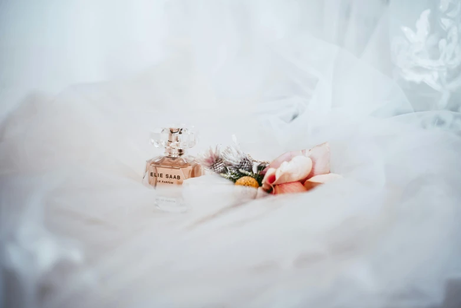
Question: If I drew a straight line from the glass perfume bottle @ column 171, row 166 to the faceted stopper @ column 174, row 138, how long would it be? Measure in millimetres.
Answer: That's roughly 33 mm.

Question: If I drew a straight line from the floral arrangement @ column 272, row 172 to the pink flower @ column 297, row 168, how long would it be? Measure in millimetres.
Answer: That's roughly 27 mm.

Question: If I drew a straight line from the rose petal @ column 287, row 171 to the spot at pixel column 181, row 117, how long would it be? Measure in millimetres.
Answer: That's roughly 195 mm.

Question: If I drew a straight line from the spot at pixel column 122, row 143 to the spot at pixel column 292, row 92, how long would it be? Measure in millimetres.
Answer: That's roughly 227 mm.

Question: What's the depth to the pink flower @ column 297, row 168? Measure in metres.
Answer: Looks like 0.640 m.

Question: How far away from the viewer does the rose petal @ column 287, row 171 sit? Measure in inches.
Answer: Close to 25.0 in.

